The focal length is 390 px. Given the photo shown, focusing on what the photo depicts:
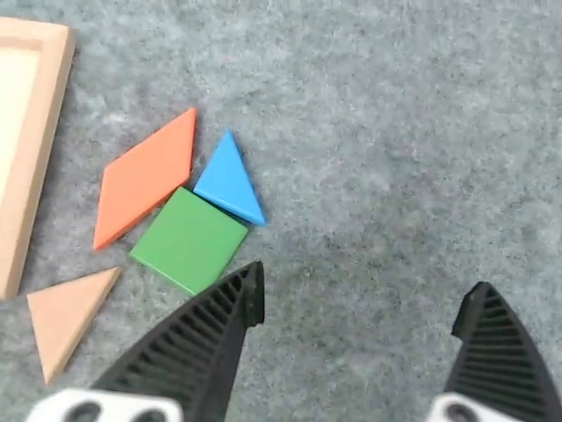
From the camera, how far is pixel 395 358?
0.574 ft

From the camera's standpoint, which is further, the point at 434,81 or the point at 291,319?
the point at 434,81

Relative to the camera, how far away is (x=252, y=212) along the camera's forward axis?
0.572 ft

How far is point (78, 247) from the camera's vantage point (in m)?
0.168

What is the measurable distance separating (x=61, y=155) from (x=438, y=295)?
0.182m

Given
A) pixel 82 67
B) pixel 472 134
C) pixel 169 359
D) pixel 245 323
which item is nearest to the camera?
pixel 169 359

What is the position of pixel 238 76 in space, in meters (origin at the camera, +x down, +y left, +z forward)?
(-0.067, 0.026, 0.198)

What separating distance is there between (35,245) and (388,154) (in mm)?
165

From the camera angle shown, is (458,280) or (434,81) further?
(434,81)

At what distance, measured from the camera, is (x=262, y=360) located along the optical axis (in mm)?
168

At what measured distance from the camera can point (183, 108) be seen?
0.621 ft

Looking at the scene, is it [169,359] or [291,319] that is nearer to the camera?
[169,359]

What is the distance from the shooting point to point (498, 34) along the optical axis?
0.753ft

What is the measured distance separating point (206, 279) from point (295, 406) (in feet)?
0.211

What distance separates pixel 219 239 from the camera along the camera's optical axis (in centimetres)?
16.9

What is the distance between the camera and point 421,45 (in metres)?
0.219

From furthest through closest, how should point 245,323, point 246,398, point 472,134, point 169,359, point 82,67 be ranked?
1. point 472,134
2. point 82,67
3. point 246,398
4. point 245,323
5. point 169,359

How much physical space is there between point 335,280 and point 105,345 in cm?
10.0

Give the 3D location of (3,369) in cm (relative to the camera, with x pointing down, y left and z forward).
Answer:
(6.2, 11.2, 15.4)

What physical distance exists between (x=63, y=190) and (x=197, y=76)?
80mm

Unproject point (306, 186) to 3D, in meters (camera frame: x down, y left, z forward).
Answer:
(-0.012, -0.008, 0.189)

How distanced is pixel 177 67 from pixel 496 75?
17.2 cm

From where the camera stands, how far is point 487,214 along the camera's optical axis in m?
0.199
